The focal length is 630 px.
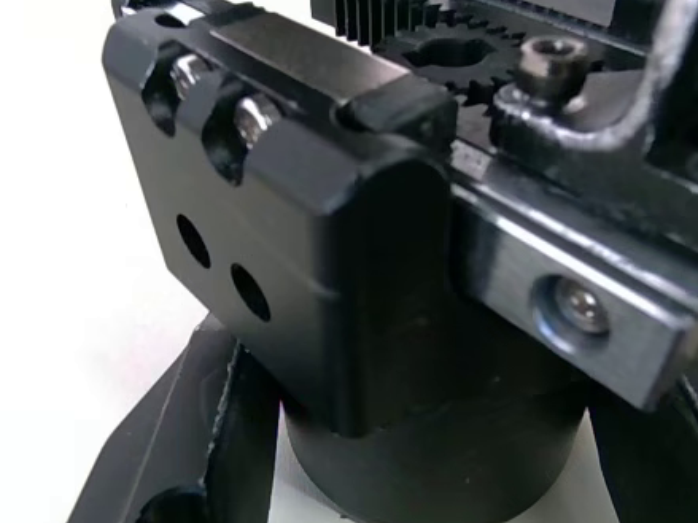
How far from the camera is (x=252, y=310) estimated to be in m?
0.062

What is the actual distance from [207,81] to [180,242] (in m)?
0.020

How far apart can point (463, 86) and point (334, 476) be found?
0.170ft

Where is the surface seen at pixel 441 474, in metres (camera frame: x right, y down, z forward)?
(0.011, 0.026, 0.074)

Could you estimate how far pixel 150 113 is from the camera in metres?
0.062

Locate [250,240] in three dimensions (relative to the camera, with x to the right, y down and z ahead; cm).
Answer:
(-0.9, -0.2, 5.7)

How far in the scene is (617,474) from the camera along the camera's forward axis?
75mm

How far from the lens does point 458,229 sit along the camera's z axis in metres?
0.055

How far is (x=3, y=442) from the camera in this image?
0.327 ft

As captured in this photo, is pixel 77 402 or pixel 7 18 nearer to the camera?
pixel 77 402

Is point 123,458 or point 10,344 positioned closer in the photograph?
point 123,458

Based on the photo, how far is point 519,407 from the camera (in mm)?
70

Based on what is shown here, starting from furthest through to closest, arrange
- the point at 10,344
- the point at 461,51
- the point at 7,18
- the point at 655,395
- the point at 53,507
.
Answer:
1. the point at 7,18
2. the point at 10,344
3. the point at 53,507
4. the point at 461,51
5. the point at 655,395

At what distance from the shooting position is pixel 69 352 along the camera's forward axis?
0.367 feet

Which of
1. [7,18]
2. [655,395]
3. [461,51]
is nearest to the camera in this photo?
[655,395]

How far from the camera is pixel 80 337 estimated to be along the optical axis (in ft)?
0.375

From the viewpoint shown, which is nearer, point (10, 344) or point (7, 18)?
point (10, 344)

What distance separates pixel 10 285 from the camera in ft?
0.409

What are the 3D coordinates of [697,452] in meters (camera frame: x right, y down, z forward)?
(0.035, 0.019, 0.060)

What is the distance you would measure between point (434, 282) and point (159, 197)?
0.106 feet

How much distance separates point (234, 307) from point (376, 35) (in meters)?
0.039

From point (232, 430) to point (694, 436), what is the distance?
0.047 meters

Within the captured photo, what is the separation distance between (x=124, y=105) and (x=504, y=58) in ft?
0.131
